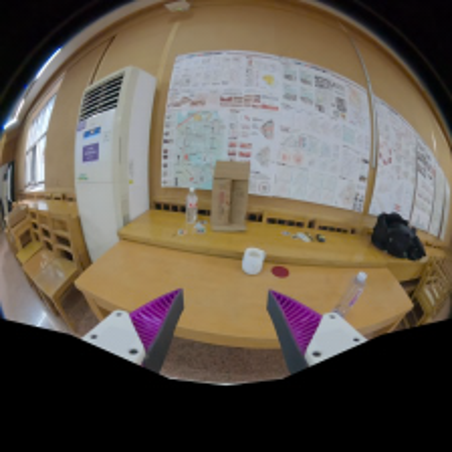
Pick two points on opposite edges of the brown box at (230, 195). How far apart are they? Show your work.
True size: about 21.7 cm
Edge pixels: (212, 194), (246, 197)
Size in the image = sqrt((246 - 212)^2 + (197 - 194)^2) = 34 px
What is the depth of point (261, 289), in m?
0.69
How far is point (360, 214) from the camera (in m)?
1.19
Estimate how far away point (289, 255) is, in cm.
86.4
